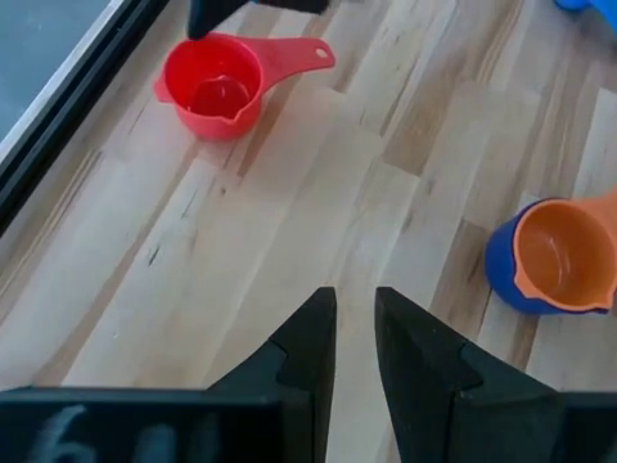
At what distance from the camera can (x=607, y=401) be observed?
3.5 centimetres

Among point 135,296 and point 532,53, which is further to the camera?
point 532,53

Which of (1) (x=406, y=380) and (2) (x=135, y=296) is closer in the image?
(1) (x=406, y=380)

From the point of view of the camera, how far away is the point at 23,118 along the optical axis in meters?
0.339

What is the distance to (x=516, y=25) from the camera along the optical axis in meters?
0.421

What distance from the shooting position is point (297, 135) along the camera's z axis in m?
0.363

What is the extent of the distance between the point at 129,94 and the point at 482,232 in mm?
325

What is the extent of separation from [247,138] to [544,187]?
26.9cm

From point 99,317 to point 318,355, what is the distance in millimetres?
288

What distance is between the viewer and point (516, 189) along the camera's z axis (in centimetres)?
36.6

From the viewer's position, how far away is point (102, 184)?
1.101 feet

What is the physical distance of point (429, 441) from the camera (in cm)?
6.9

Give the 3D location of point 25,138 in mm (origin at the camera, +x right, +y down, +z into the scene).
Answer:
(-216, -71, 323)

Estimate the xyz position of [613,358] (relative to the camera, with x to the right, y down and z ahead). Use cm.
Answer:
(25.1, 10.4, 33.0)

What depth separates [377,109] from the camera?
37.7cm

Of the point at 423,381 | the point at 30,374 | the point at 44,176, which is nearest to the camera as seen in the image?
the point at 423,381

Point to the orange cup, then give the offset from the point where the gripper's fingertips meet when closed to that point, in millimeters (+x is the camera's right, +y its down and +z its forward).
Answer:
[563,251], offset (197, -4, 226)

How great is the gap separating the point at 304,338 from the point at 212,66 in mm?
326
